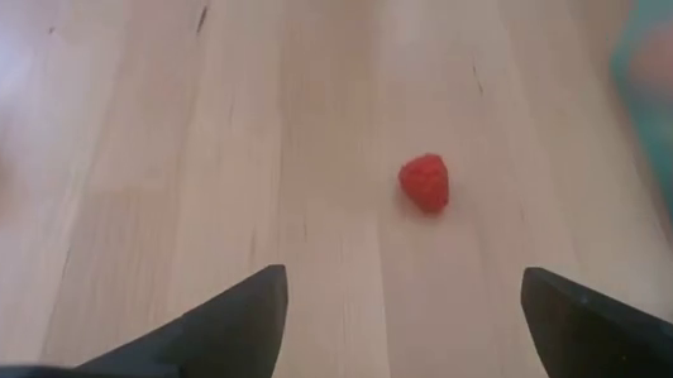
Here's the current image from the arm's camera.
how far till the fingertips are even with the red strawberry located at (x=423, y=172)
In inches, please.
About 3.6 in.
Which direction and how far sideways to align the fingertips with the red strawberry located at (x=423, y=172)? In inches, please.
It's 0.7 in to the right.
